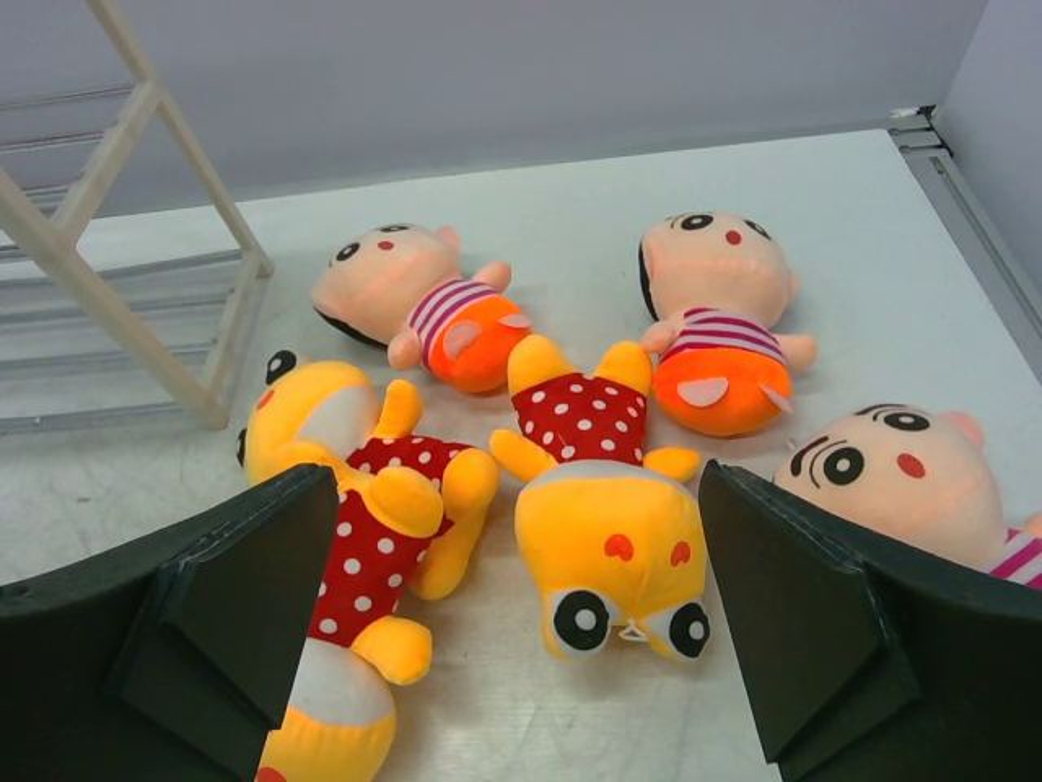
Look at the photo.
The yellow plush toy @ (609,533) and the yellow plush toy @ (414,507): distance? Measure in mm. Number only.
101
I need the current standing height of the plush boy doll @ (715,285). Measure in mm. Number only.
92
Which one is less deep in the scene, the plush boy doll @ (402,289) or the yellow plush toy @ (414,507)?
yellow plush toy
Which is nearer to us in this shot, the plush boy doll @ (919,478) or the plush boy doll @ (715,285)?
plush boy doll @ (919,478)
